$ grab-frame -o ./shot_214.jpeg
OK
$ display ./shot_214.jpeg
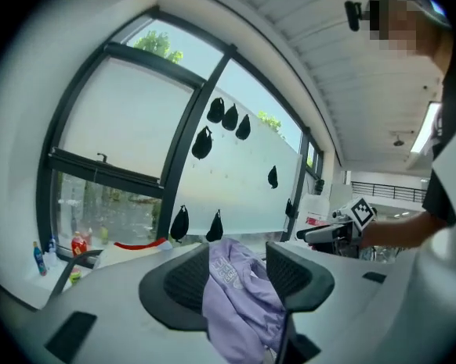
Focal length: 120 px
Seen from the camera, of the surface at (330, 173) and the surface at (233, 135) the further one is the surface at (330, 173).
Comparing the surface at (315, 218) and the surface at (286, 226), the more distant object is the surface at (286, 226).
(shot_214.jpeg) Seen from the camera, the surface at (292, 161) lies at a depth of 5 feet.
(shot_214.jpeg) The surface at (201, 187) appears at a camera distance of 3 feet.
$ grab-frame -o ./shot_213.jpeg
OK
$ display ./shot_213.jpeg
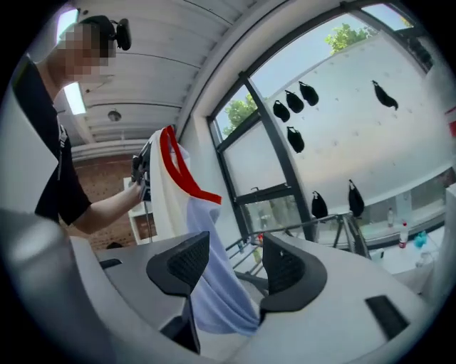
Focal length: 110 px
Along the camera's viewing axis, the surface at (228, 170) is 5 feet out.
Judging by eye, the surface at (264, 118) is 3 feet from the camera.
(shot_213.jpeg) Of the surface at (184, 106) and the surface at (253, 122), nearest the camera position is the surface at (253, 122).
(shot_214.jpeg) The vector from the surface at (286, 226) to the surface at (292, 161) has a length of 3 feet.
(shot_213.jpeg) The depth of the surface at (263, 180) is 4 feet.
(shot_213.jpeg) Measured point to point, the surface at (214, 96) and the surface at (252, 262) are 8 feet apart.
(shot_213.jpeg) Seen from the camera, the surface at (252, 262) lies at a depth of 4 feet.
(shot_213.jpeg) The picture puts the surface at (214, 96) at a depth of 4 feet.
